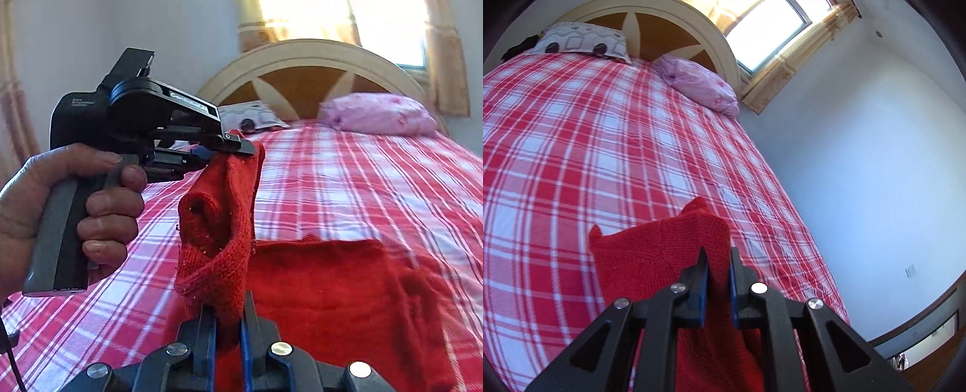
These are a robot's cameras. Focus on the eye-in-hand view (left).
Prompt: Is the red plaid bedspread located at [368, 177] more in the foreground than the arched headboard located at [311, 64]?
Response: yes

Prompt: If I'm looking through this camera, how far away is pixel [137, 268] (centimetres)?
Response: 34.0 cm

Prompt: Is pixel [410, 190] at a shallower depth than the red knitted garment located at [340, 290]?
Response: no

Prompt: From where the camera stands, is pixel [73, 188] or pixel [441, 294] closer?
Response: pixel [73, 188]

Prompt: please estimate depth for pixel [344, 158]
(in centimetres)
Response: 70.5 cm

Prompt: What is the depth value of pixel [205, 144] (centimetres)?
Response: 21.2 cm

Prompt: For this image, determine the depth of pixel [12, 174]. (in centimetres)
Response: 95.5 cm

